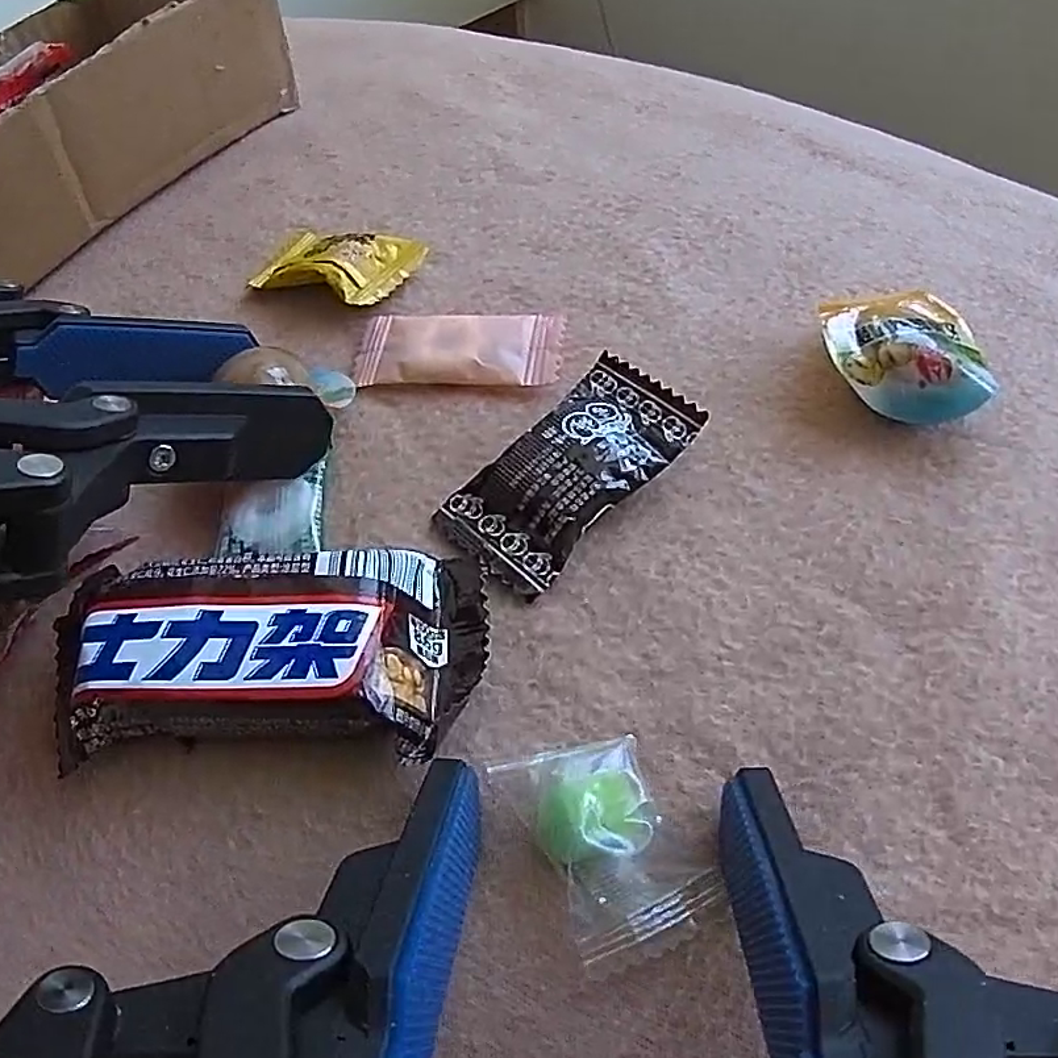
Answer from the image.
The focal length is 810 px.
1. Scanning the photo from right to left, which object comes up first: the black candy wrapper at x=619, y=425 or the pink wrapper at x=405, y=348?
the black candy wrapper
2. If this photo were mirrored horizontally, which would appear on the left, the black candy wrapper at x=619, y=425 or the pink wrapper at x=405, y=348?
the black candy wrapper
